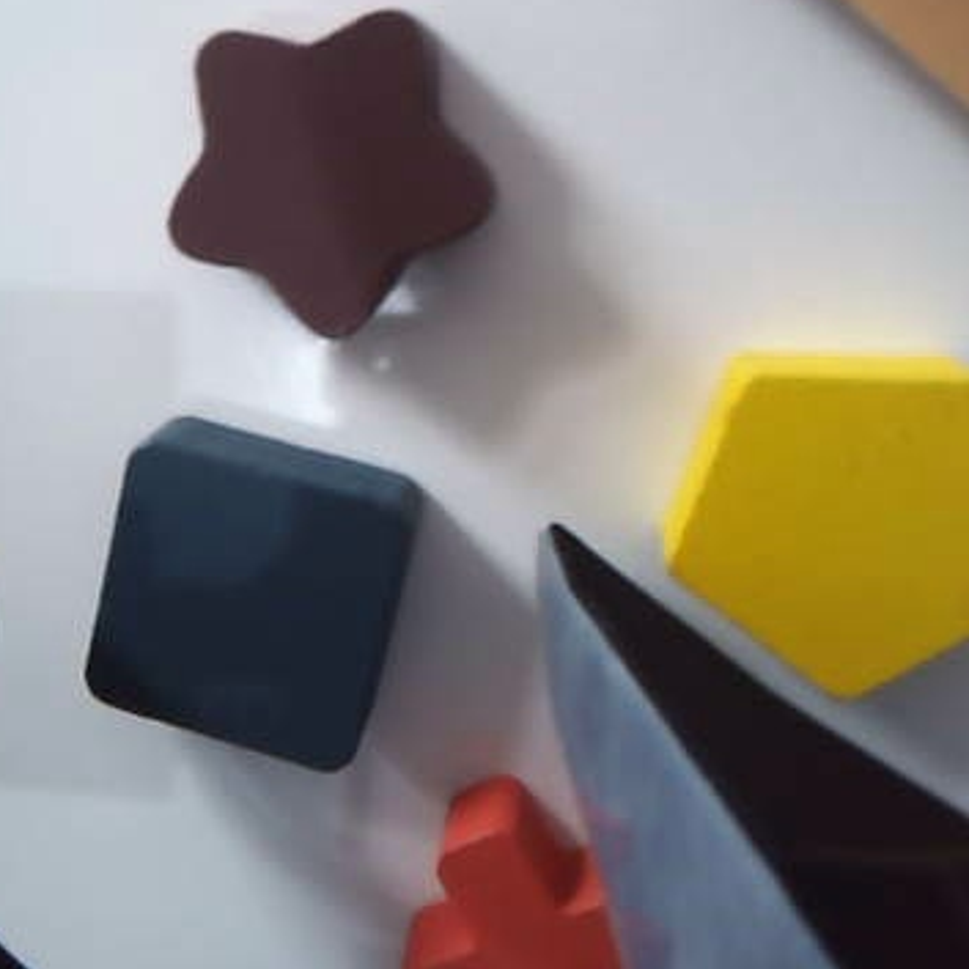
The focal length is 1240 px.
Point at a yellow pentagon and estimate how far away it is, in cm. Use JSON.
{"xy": [852, 509], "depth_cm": 12.5}
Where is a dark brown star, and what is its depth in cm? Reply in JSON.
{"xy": [333, 163], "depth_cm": 13.0}
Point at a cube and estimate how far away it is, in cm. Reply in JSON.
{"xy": [259, 588], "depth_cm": 14.0}
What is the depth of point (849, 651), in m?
0.128
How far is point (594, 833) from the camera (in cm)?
10.0
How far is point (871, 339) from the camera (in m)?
0.128
